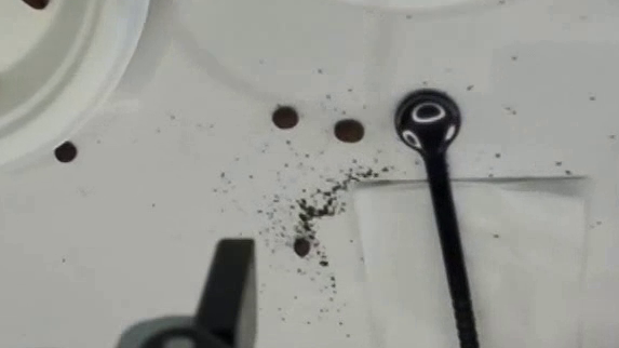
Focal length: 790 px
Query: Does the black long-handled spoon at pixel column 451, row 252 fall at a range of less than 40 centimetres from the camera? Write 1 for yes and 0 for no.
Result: 1
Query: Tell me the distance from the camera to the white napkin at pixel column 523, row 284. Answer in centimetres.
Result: 29.7 centimetres.
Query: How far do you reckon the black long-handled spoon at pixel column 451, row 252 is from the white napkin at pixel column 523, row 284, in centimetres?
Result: 3.3 centimetres.
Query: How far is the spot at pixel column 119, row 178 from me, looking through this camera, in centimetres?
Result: 30.5 centimetres.
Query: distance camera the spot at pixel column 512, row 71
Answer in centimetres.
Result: 25.4 centimetres.
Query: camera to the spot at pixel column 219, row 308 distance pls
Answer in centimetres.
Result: 13.0 centimetres.
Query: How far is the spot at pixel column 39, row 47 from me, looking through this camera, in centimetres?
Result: 27.7 centimetres.
